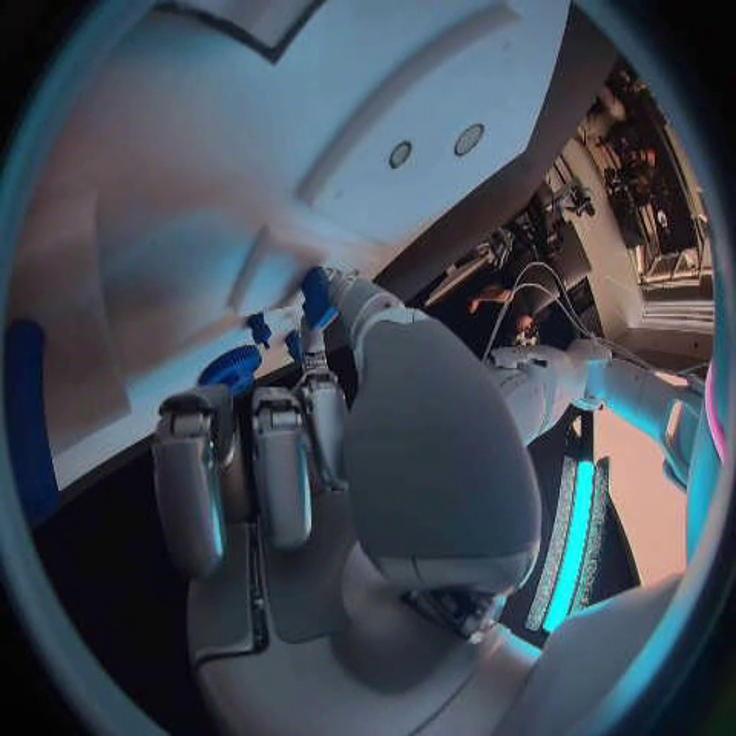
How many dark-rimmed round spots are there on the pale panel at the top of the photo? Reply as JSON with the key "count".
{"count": 2}
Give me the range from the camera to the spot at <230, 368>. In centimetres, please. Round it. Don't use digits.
Fifteen centimetres
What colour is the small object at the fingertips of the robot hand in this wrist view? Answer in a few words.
Blue
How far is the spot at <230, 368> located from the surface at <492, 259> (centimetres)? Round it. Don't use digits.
One hundred sixty-seven centimetres
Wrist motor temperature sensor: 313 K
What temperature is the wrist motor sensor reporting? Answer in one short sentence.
The wrist motor sensor reports 313 K.
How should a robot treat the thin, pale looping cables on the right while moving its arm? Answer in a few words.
Avoid snagging or pulling them
